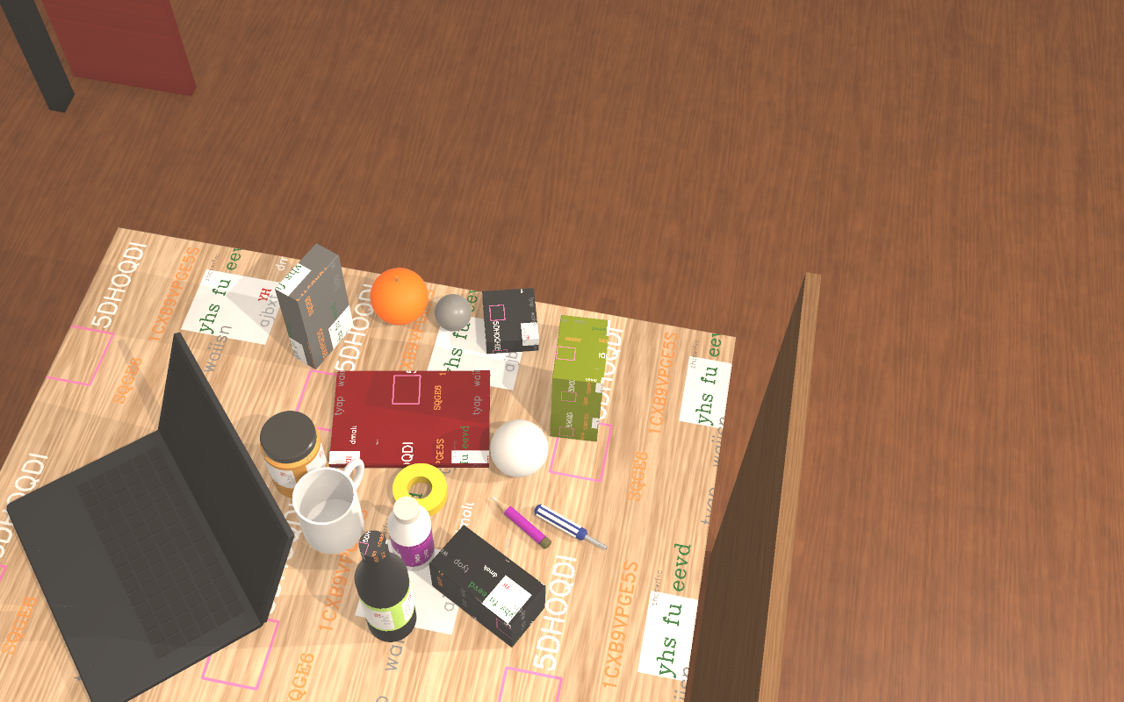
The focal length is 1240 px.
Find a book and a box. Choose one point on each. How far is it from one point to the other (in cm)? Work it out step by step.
Book: at (411, 419), depth ~ 164.7 cm
Box: at (487, 585), depth ~ 146.1 cm
Offset across the image ~ 21.7 cm
Depth offset = 164.7 - 146.1 = 18.6 cm
Distance = sqrt(offset across the image**2 + depth offset**2) = sqrt(21.7**2 + 18.6**2) = 28.6 cm
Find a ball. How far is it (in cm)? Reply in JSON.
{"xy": [452, 312], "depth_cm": 169.4}
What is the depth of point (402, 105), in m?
2.99
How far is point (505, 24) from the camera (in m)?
3.15
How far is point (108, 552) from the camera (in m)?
1.53
